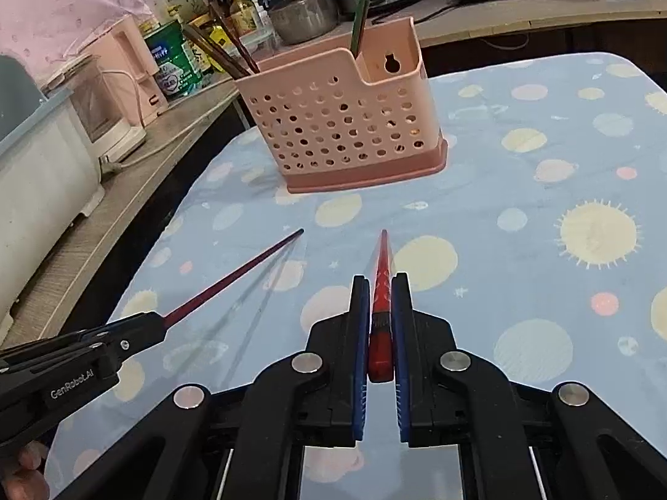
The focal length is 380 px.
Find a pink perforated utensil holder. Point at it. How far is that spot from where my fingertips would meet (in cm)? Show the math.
Where the fingertips would meet: pixel (384, 299), depth ≈ 12.9 cm
Pink perforated utensil holder: pixel (339, 120), depth ≈ 35.7 cm
Forward = object depth − fingertip depth = 35.7 − 12.9 = 22.8 cm
Right of the fingertips ≈ -4.1 cm
Down from the fingertips ≈ -10.6 cm
Distance = √(forward² + right² + down²) = √(22.8² + (-4.1)² + (-10.6)²) = 25.5 cm
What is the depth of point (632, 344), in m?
0.18
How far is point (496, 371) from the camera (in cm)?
7.3
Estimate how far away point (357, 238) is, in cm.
33.4
